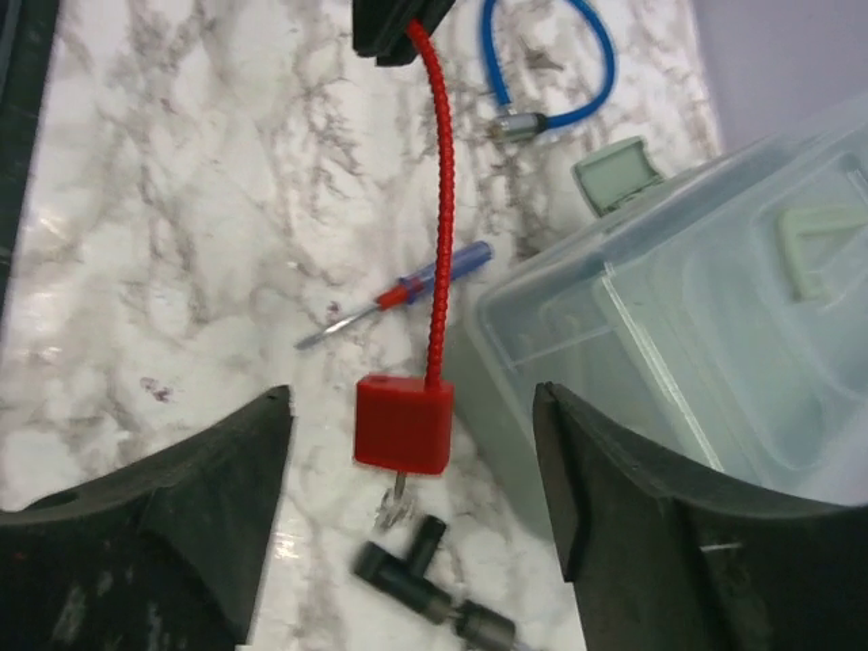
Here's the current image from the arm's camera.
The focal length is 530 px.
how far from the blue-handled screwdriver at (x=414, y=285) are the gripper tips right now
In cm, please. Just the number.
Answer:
28.6
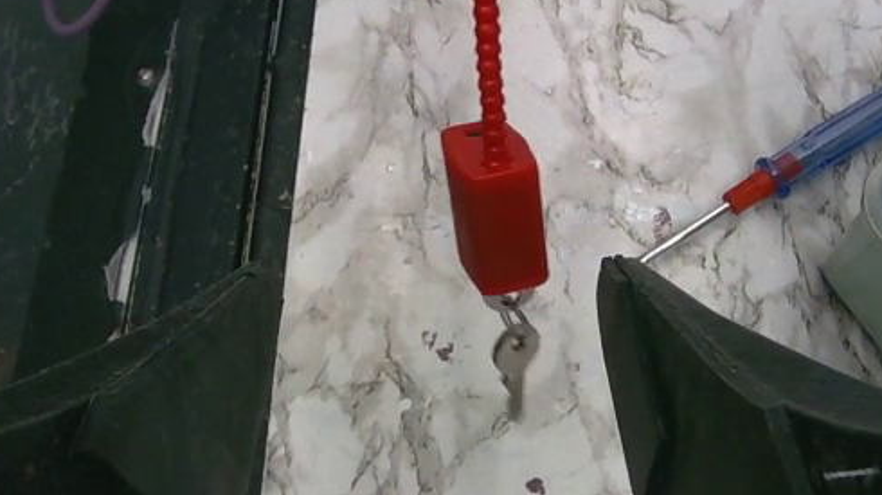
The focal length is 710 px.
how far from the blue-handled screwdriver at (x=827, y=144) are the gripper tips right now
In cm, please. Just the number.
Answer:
29.0
